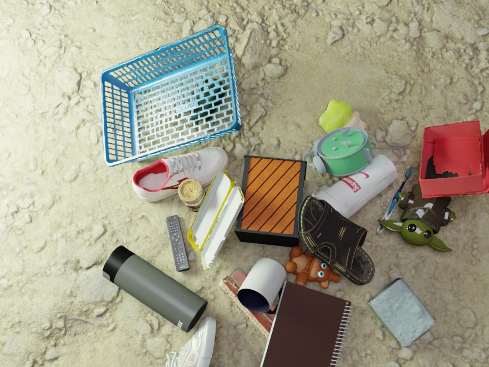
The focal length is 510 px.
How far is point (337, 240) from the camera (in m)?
1.07
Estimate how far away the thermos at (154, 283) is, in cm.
115.8
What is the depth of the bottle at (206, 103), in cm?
127.5
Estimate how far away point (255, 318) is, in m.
1.14
